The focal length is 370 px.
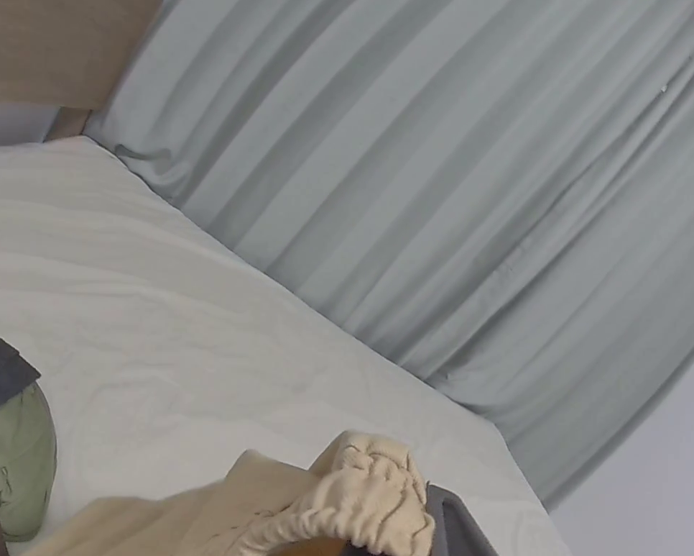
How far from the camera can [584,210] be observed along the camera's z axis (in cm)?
119.3

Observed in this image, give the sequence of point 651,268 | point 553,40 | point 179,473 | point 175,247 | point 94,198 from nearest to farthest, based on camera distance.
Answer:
point 179,473
point 94,198
point 175,247
point 553,40
point 651,268

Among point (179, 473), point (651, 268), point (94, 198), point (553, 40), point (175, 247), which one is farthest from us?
point (651, 268)

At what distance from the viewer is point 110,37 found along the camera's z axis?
833 mm

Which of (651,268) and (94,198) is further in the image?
(651,268)

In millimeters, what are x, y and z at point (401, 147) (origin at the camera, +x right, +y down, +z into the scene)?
(168, -420, 1160)

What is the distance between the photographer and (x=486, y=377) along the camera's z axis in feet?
4.736

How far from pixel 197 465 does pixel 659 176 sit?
178.3 cm

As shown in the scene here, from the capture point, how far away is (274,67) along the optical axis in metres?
1.055

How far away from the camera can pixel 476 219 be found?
1264 mm

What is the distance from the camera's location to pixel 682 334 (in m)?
1.442

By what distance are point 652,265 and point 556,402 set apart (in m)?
0.792

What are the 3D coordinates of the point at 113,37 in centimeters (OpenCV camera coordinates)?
(-65.0, -64.4, 84.0)

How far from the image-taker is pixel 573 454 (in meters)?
1.624

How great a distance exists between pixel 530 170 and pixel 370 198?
587 mm

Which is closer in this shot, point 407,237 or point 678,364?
point 407,237

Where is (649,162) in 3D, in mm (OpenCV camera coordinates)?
(1196, -493, 1165)

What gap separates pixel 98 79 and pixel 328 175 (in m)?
0.753

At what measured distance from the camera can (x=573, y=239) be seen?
1297mm

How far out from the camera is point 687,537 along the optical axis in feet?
3.653

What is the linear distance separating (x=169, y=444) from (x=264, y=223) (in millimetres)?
850

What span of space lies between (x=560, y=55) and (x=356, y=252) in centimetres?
100.3

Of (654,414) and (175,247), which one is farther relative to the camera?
(654,414)
